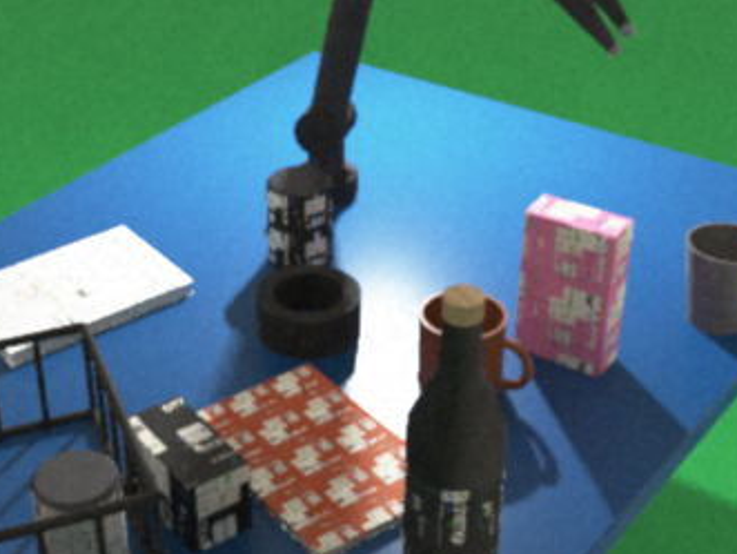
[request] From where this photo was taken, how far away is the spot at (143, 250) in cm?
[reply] approx. 155 centimeters
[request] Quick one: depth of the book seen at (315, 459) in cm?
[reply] approx. 125 centimeters
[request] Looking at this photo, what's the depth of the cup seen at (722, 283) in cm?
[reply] approx. 141 centimeters
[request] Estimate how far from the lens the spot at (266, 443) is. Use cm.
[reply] approx. 127 centimeters
